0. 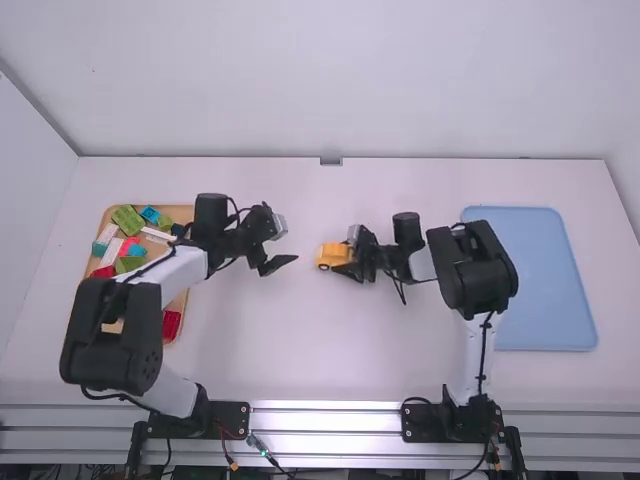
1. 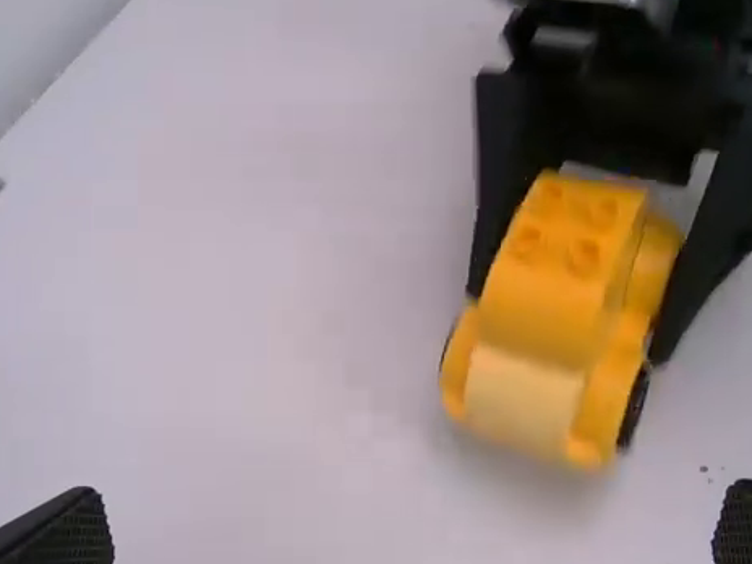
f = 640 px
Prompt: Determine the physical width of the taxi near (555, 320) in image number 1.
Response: 51 mm

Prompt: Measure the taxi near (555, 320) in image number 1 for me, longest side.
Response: 85 mm

